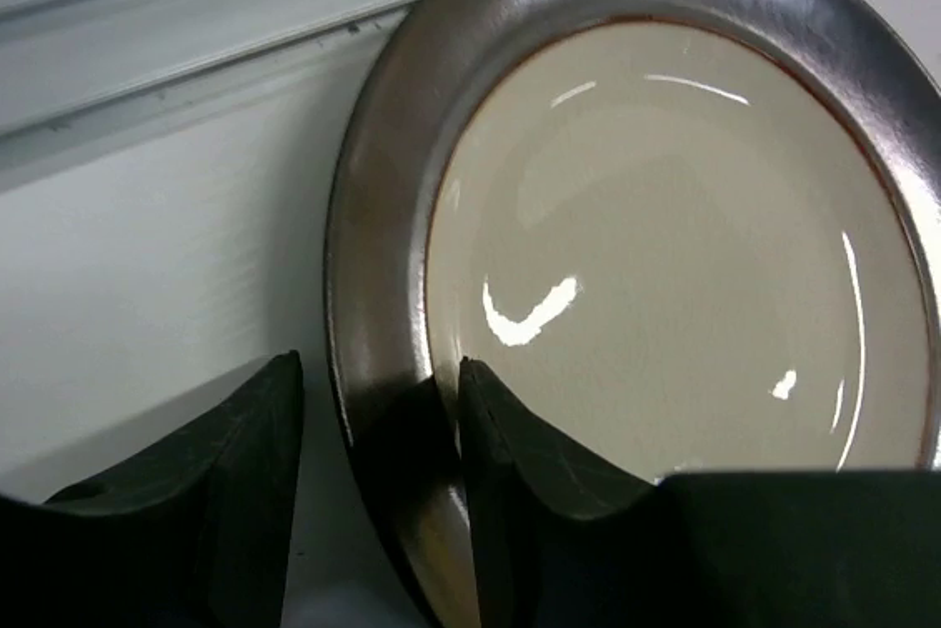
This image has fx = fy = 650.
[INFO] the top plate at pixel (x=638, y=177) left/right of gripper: right
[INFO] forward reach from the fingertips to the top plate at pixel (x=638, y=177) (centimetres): 6.4
